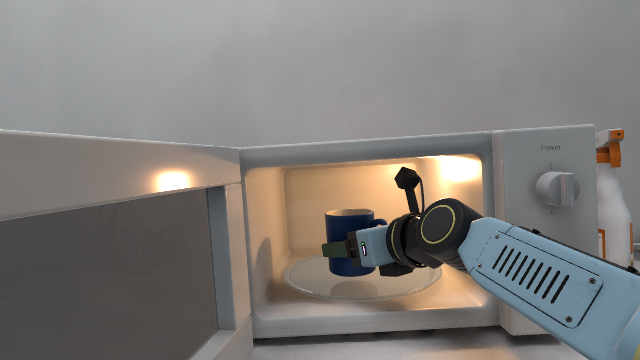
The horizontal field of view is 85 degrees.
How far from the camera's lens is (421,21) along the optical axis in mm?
831

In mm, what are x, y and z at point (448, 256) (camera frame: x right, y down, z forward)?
(134, 80, 364)

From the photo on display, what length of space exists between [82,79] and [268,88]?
0.456m

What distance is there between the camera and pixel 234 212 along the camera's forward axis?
0.401 m

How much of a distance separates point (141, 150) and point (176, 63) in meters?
0.683

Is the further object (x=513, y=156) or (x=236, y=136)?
(x=236, y=136)

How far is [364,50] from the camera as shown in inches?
32.97

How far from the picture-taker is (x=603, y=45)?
0.826 meters

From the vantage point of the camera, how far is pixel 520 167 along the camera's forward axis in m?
0.421

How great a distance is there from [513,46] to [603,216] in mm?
430

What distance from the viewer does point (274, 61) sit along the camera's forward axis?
84.3 cm

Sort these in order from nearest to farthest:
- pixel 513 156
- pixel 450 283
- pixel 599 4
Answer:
pixel 513 156 < pixel 450 283 < pixel 599 4

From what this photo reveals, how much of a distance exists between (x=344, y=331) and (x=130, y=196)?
337mm

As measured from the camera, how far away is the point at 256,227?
0.501 m

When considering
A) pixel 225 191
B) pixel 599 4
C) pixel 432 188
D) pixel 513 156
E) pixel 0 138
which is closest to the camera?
pixel 0 138

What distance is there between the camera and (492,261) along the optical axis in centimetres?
31.4

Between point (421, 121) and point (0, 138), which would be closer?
point (0, 138)

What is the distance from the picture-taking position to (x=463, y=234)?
0.352m

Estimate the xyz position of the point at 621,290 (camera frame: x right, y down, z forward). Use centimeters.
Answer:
(19.6, 7.2, 22.8)

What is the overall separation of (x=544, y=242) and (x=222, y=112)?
29.04 inches

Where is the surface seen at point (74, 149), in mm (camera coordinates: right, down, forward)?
(-141, -18, 201)

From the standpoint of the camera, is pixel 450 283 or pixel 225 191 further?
pixel 450 283

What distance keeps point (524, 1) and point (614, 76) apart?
278 mm
